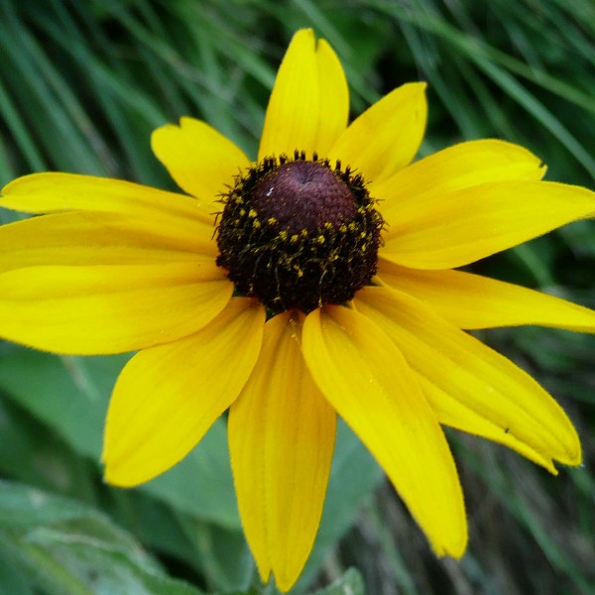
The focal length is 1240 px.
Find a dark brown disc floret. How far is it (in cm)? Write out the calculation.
Position in the image: (299, 233)
Edge pixels: (218, 229), (379, 239)
Span in pixels = sqrt((379 - 218)^2 + (239 - 229)^2) = 161 px
True span: about 1.7 cm
Distance from the camera = focal length * true span / span in pixels = 1240 * 1.7 / 161 = 13.1 cm
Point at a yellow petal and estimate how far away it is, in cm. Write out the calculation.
Position in the image: (282, 453)
Edge pixels: (282, 314), (282, 590)
Span in pixels = 590 - 314 = 276 px
True span: about 2.7 cm
Distance from the camera = focal length * true span / span in pixels = 1240 * 2.7 / 276 = 12.1 cm
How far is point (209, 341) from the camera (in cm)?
12.8
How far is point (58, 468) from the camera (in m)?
0.191
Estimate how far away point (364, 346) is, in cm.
12.5
